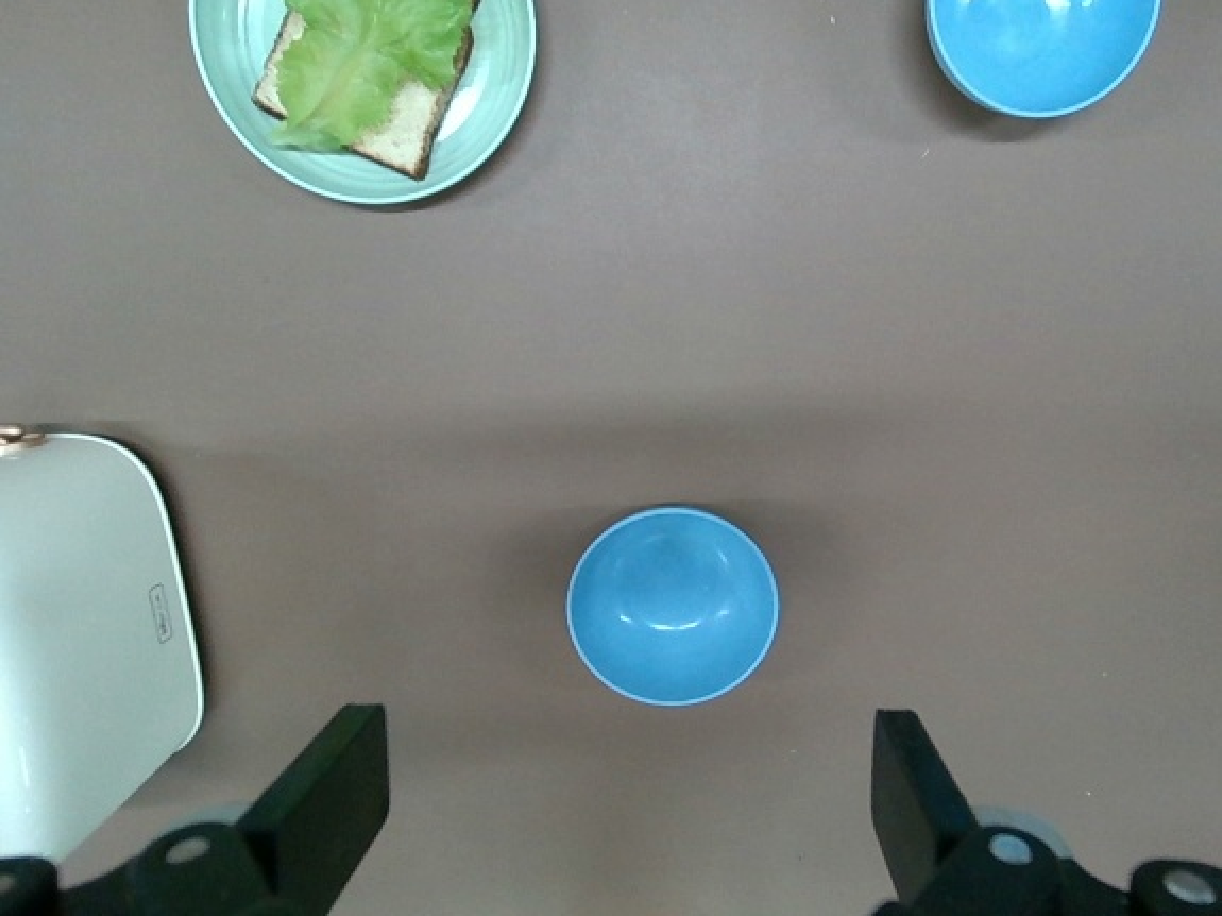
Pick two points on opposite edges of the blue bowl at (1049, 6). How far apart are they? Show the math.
True span ≈ 13.0 cm
Edges: (927, 6), (1159, 6)
Span in pixels = 1159 - 927 = 232 px
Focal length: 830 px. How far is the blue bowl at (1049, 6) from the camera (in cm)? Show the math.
Distance from the camera = focal length × true span / span in pixels = 830 × 13.0 / 232 = 46.5 cm
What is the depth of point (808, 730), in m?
0.60
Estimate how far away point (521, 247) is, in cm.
52.8
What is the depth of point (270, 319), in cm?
53.1
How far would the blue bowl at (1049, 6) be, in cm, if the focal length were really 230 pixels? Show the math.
Distance from the camera = focal length × true span / span in pixels = 230 × 13.0 / 232 = 12.9 cm
